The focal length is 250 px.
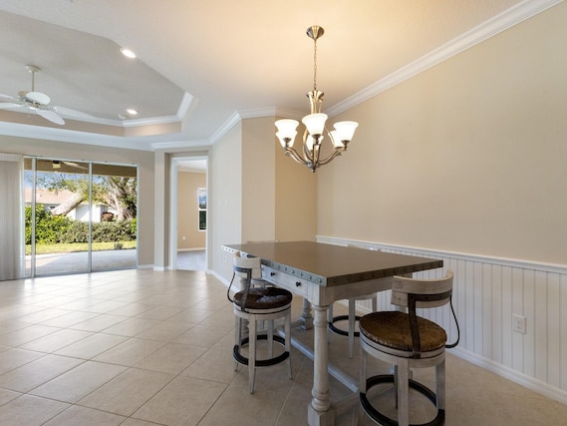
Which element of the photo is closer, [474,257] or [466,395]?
[466,395]

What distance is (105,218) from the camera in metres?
5.84

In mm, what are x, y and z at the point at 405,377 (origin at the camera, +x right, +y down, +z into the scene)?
(572, 769, 1168)

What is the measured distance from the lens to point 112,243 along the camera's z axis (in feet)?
19.4

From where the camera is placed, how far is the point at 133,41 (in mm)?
2326

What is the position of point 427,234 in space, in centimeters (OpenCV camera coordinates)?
(143, 21, 244)

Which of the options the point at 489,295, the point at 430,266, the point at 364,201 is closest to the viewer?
the point at 430,266

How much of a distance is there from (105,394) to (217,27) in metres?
2.85

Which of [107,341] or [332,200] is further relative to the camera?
[332,200]

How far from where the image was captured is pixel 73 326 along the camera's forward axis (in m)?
2.89

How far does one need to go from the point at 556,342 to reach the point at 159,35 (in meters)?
3.79

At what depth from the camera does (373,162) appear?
3.05 meters

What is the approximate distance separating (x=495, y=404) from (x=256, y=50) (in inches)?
130

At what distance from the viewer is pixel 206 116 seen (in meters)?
4.07

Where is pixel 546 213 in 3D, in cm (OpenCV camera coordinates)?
(182, 0, 168)

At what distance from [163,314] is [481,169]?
3701mm

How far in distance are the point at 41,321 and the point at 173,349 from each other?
1.88 metres

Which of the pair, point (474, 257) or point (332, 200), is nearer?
point (474, 257)

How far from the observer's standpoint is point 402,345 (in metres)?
1.20

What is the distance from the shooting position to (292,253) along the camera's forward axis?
1.99 m

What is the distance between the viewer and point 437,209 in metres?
2.35

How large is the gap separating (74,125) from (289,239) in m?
4.67

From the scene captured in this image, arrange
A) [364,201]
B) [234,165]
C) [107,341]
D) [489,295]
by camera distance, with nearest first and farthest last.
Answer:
[489,295] < [107,341] < [364,201] < [234,165]
